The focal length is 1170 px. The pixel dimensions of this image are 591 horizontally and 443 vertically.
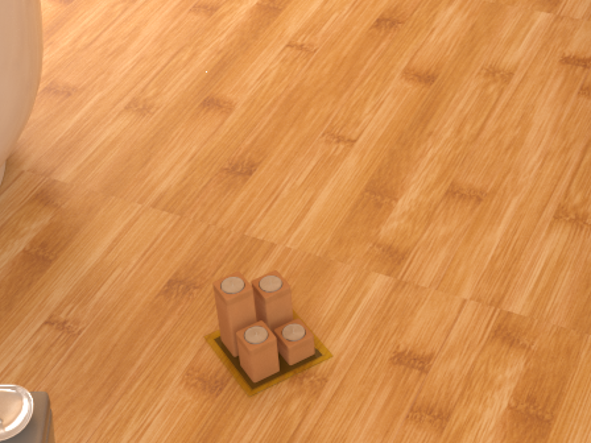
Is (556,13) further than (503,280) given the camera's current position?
Yes

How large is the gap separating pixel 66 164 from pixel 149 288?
1.23 ft

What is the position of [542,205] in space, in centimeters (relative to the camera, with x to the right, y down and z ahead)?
(41, -3, 194)

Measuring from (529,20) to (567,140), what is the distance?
1.31 ft

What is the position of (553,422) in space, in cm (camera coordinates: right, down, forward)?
(35, 27, 160)

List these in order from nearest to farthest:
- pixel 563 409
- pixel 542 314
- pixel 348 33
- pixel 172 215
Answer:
pixel 563 409, pixel 542 314, pixel 172 215, pixel 348 33

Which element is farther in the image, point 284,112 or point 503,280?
point 284,112

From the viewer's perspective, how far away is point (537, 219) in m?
1.91

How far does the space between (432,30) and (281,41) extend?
0.30 meters

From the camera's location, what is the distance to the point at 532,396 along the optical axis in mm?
1635

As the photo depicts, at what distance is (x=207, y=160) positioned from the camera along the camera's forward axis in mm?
2083

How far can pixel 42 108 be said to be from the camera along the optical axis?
223cm

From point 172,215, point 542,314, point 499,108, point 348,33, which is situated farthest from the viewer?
point 348,33

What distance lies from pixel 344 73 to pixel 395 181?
34 cm

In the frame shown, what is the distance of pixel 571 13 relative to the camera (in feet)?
7.79

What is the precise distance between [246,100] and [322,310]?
579 mm

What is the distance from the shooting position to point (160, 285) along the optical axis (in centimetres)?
185

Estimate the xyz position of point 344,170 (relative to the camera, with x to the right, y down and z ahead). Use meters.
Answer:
(0.09, -0.09, 2.04)

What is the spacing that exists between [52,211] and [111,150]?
0.18 metres

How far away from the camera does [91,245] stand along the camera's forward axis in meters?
1.93

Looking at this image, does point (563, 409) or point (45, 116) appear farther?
point (45, 116)

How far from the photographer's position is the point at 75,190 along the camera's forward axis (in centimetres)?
204

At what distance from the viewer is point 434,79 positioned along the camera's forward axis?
2.23 metres
